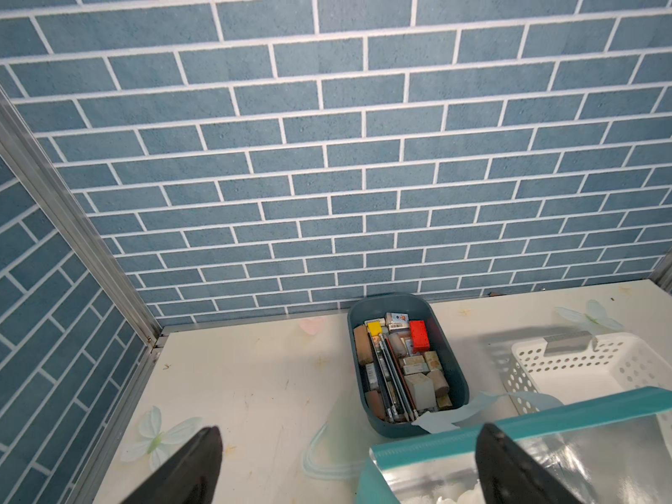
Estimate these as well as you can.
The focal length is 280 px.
Q: what is distance of the spot at pixel (568, 165) to the camera
Round it. Tell me briefly.
A: The spot at pixel (568, 165) is at a depth of 0.50 meters.
Q: How far is the spot at pixel (31, 78) from the spot at pixel (568, 165)? Round it. Tell me briefly.
A: Straight-line distance, the spot at pixel (31, 78) to the spot at pixel (568, 165): 0.81 meters.
Q: What's the depth of the spot at pixel (129, 157) in this frame? Round it. Tell me briefly.
A: The spot at pixel (129, 157) has a depth from the camera of 0.45 meters.
